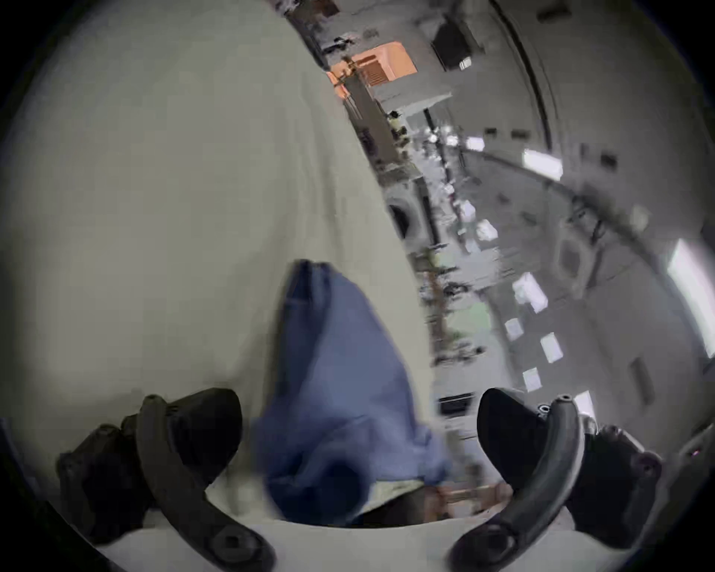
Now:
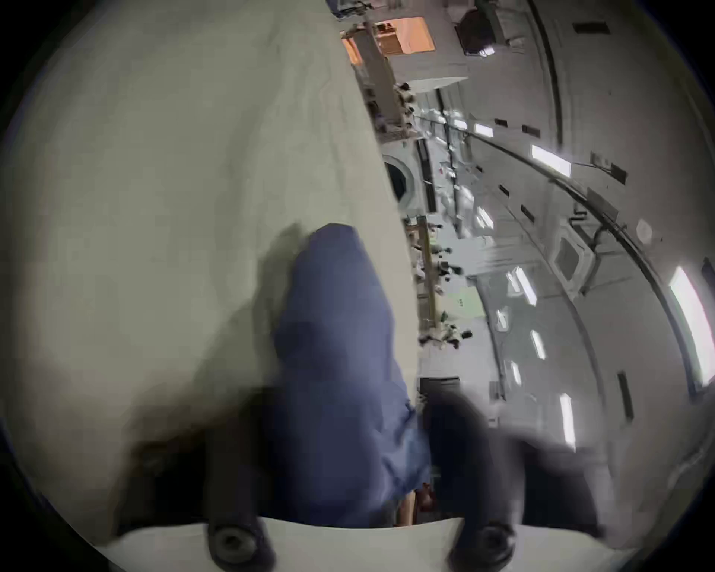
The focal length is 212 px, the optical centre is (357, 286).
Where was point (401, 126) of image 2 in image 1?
[398, 161]
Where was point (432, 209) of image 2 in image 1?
[437, 241]
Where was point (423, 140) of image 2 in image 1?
[422, 176]
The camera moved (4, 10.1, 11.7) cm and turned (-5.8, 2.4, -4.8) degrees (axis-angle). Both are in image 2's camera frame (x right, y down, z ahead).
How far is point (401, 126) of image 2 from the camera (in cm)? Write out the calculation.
Same point in image 1: (398, 161)
Lens distortion: too large to triangulate
Depth by eye ≈ 111.4 cm
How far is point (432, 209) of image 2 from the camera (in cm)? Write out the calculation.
Same point in image 1: (437, 241)
Lens distortion: too large to triangulate
Depth by eye ≈ 143.0 cm
